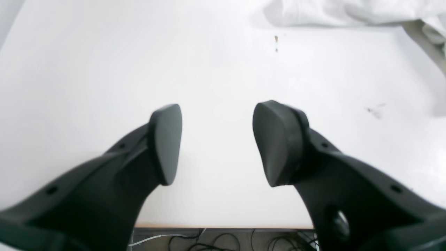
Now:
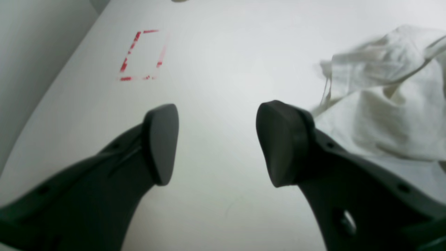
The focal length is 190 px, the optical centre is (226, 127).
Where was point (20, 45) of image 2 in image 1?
out of view
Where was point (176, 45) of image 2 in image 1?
out of view
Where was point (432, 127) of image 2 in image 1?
out of view
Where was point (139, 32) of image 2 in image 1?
out of view
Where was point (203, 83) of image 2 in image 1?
out of view
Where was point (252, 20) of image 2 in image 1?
out of view
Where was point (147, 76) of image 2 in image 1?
out of view
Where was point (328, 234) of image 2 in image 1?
on the gripper
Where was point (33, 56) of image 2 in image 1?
out of view
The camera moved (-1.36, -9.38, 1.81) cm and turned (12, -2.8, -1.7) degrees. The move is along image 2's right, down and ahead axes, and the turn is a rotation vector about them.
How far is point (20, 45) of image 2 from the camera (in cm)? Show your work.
Match in image 1: out of view, so can't triangulate
Estimated depth ≈ 43.3 cm
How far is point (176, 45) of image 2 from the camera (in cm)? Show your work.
Match in image 1: out of view, so can't triangulate
Estimated depth ≈ 38.0 cm
